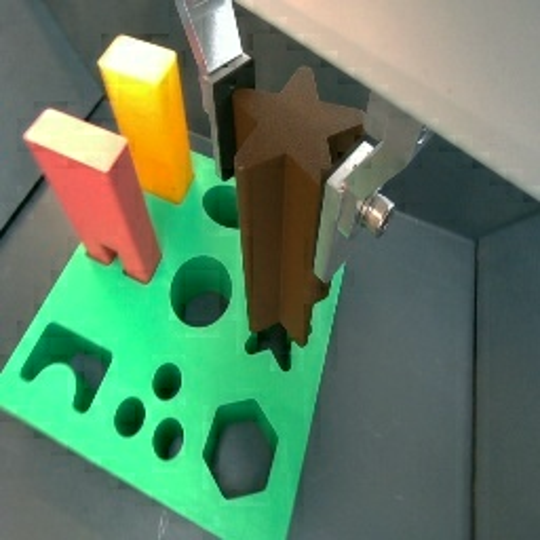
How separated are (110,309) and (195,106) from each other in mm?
226

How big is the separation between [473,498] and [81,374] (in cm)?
34.7

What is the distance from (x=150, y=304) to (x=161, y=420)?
0.073 m

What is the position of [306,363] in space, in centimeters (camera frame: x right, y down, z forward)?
(3.4, 5.5, 25.9)

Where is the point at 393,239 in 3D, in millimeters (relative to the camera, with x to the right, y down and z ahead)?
(147, -26, 372)

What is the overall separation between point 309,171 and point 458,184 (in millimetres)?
296

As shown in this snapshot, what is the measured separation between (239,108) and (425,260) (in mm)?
288

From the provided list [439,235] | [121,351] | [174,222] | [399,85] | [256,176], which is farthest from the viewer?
[439,235]

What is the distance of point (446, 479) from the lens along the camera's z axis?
0.901ft

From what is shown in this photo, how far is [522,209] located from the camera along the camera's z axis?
33.5cm

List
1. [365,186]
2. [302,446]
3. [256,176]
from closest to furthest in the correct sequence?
[365,186] → [256,176] → [302,446]

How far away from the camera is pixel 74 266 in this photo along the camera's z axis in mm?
287

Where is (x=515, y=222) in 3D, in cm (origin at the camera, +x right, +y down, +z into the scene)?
(26.6, -3.8, 34.4)

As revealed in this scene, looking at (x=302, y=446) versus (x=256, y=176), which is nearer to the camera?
(x=256, y=176)

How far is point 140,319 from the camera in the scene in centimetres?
26.9

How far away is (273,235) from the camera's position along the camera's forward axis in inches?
6.01

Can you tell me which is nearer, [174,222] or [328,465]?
[328,465]

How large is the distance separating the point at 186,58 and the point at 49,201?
0.657 feet

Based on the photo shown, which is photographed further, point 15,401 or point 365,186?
point 15,401

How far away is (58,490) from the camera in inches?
10.30

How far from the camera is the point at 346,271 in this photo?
1.159 ft

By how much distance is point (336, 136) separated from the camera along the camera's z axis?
0.446ft

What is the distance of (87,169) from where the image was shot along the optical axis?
0.204m
